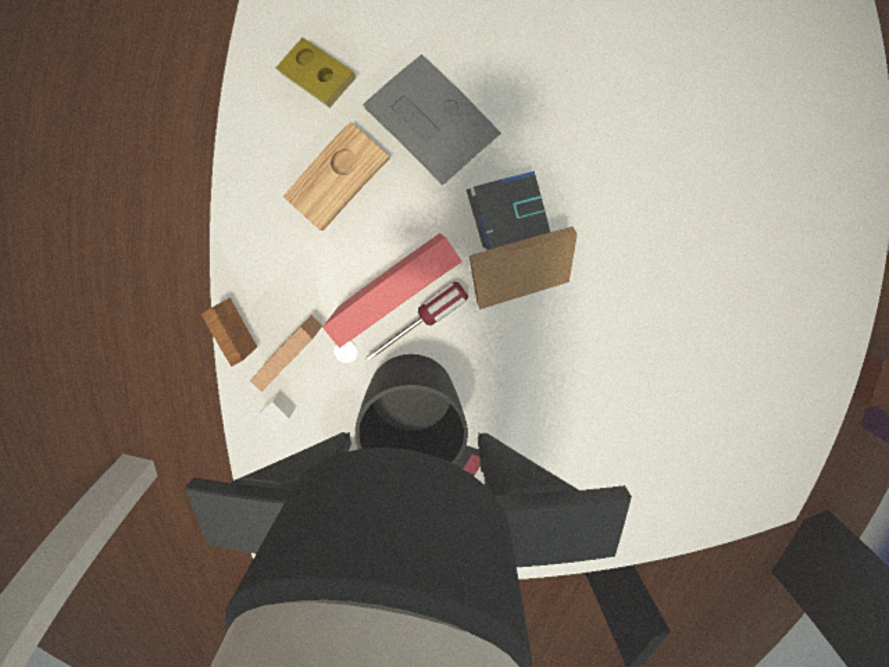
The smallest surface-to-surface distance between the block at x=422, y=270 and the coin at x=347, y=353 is 1.7 cm.
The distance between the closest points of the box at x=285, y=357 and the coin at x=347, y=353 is 2.3 cm.
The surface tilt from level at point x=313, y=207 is 0 degrees.
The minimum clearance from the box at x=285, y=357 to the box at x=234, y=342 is 1.7 cm.
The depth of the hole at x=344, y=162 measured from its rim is 1.1 cm.
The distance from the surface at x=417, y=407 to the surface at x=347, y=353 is 9.0 cm.
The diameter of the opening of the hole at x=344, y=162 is 2.4 cm.
